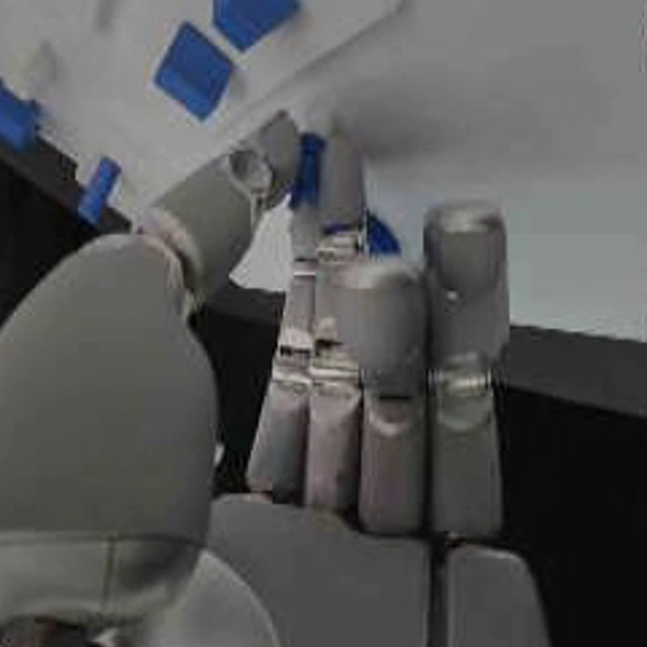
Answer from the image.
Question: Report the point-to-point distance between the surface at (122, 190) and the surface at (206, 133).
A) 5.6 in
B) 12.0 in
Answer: A

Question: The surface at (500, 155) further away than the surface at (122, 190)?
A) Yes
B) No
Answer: B

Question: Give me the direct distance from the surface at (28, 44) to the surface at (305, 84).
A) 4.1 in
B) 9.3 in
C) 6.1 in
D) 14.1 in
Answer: C

